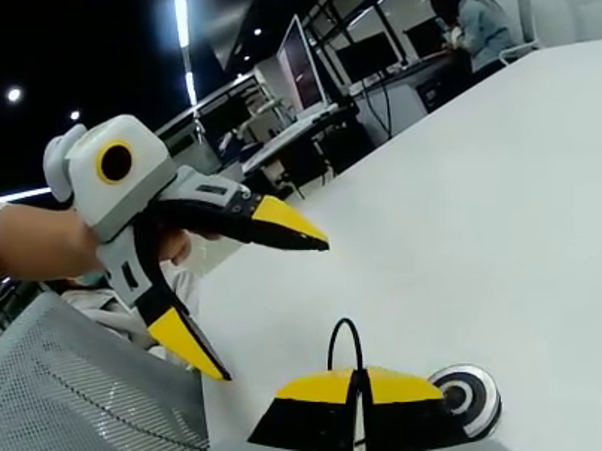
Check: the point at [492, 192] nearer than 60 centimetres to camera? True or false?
True

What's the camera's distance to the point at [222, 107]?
324.7 centimetres

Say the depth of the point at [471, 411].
10.5 centimetres

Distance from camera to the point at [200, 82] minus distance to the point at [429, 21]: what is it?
197.6 centimetres

